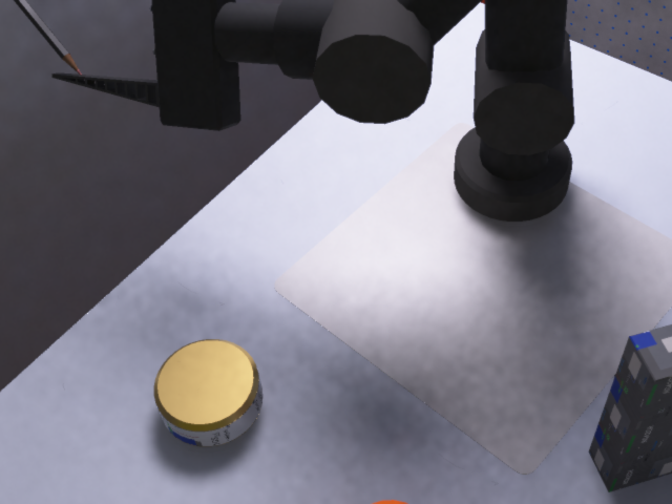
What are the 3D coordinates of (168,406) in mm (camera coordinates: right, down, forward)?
(-132, 122, 733)

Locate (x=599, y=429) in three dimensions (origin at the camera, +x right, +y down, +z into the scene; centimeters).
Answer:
(19.7, 13.3, 69.0)

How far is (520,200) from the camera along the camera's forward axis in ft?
2.776

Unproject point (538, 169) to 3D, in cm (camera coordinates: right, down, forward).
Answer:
(18.7, -7.6, 85.3)

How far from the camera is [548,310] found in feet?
2.655

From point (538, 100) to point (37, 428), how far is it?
0.493 m

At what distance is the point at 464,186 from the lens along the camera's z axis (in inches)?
34.29

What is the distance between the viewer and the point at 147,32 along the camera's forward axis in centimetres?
102.8

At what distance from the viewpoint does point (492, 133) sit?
0.795 meters

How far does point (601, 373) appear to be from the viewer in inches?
30.23

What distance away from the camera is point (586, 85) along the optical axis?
983 millimetres

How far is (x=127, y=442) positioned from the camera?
29.73 inches

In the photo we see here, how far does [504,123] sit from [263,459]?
343 mm

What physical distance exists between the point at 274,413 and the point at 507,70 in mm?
340

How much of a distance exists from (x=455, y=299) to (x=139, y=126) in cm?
47.1

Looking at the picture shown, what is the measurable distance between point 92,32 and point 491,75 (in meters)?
0.434

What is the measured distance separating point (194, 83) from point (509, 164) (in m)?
0.293

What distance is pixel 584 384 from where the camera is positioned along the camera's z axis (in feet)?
2.501
